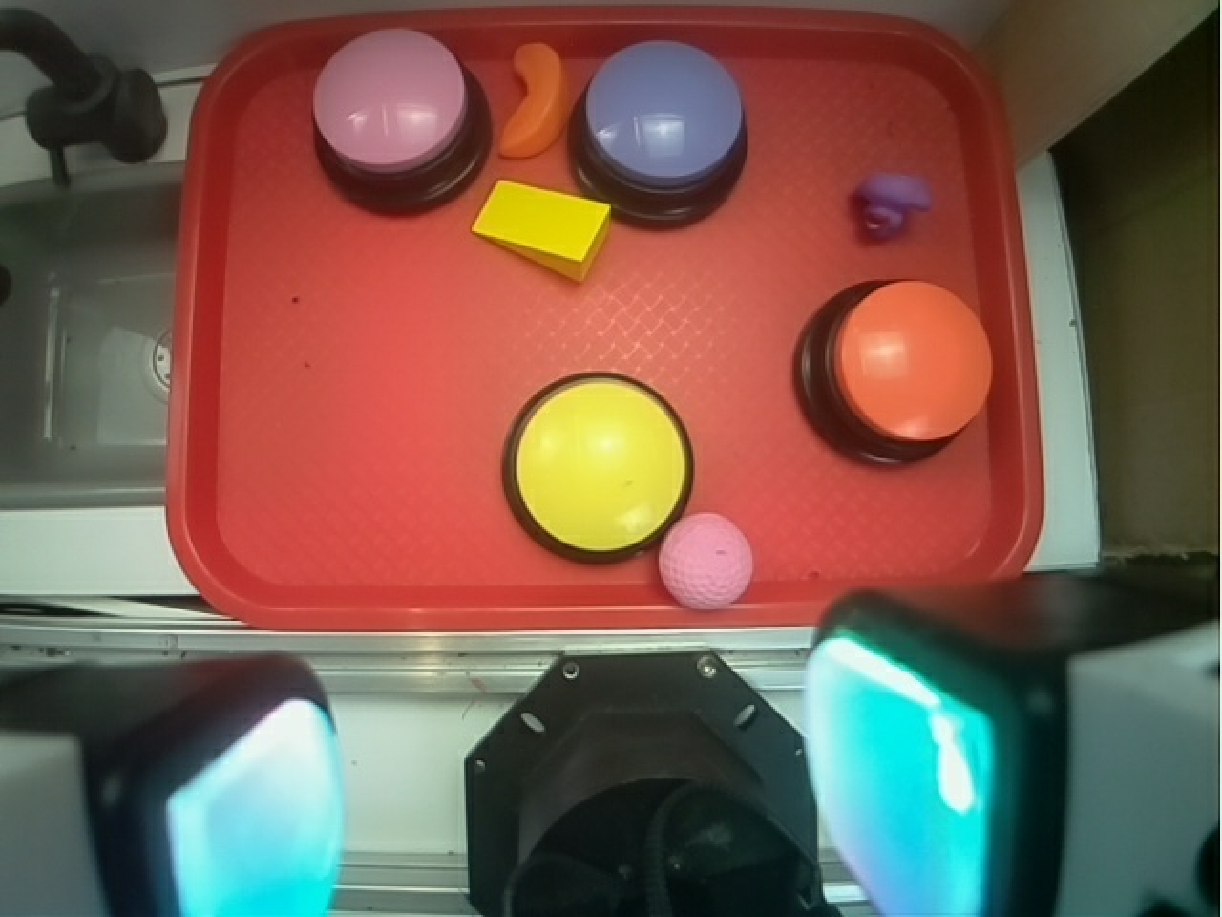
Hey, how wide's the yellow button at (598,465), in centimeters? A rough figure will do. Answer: 8cm
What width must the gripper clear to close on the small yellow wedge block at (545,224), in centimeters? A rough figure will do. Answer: 3cm
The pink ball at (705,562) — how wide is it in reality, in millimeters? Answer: 41mm
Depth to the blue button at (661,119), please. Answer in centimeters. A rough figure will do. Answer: 27cm
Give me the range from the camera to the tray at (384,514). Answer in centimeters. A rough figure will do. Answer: 29cm
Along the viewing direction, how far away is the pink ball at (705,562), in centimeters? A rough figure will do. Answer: 27cm
